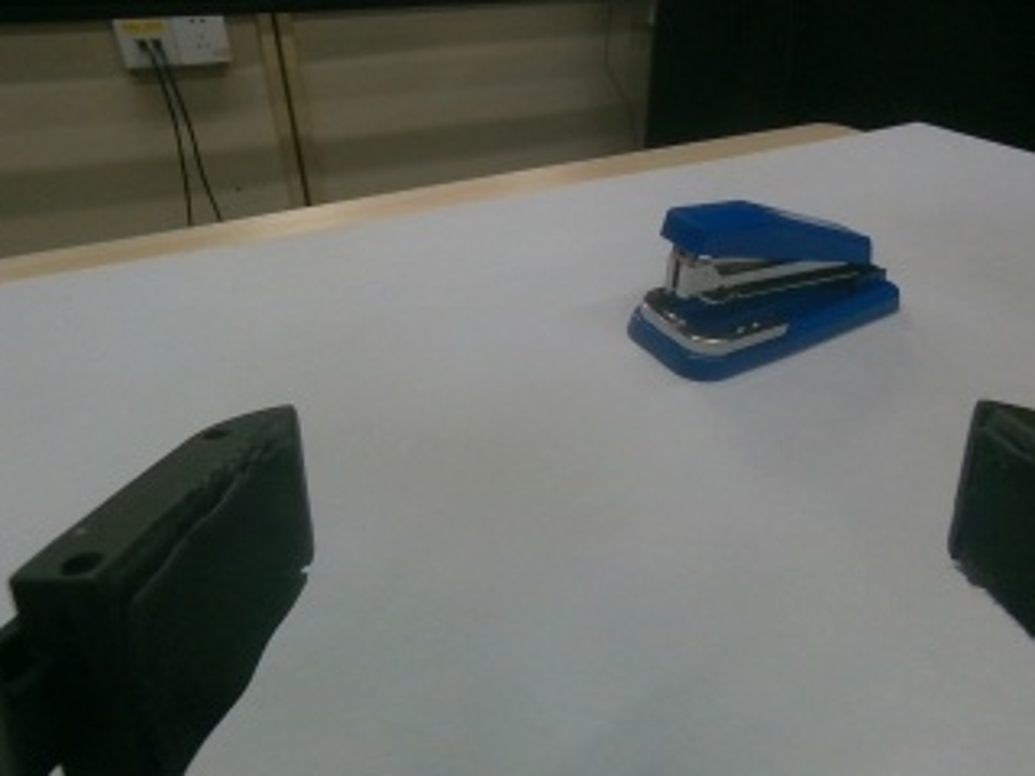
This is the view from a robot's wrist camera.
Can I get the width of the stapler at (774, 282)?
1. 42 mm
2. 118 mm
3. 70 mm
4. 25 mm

3

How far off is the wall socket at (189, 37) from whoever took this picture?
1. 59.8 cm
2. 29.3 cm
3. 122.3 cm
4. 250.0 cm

3

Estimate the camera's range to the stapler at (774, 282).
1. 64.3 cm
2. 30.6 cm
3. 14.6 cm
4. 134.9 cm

2

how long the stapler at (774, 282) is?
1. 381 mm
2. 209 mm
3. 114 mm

3

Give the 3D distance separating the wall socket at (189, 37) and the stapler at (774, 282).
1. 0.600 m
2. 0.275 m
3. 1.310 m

3

